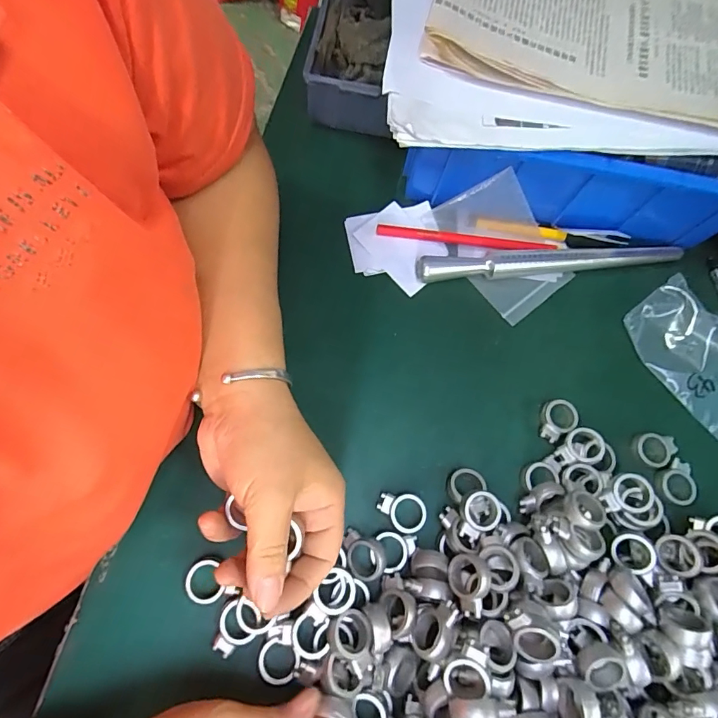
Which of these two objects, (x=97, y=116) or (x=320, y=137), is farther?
(x=320, y=137)

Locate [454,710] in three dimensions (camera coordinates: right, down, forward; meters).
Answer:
(0.052, 0.191, 0.235)

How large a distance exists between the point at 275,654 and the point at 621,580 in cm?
22.4

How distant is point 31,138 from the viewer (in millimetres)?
120

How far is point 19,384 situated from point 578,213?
1.304ft

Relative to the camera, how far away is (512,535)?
11.50 inches

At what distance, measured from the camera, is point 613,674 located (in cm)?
25.5

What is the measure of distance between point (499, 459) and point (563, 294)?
156 mm

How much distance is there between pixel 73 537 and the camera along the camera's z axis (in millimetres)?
216

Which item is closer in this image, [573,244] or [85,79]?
[85,79]

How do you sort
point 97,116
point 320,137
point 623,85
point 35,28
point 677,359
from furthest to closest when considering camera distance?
point 320,137 > point 677,359 > point 623,85 > point 97,116 > point 35,28

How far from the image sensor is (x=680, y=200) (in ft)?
1.07

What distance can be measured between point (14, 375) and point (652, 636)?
36.2 cm

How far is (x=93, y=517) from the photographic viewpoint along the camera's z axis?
8.77 inches

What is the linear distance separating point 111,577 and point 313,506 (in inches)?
6.22

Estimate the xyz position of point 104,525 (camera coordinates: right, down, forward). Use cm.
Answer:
(-14.3, 9.4, 23.9)

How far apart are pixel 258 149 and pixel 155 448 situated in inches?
8.09

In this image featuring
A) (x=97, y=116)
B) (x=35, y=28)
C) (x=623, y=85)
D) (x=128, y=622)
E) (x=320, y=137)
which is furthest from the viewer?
(x=320, y=137)

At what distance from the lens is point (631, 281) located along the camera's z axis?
1.228 ft

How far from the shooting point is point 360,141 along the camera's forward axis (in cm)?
41.0

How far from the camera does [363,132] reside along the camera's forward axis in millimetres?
406

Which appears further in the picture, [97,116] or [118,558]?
[118,558]

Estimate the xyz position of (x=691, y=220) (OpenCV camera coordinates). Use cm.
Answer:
(26.8, -11.2, 34.5)
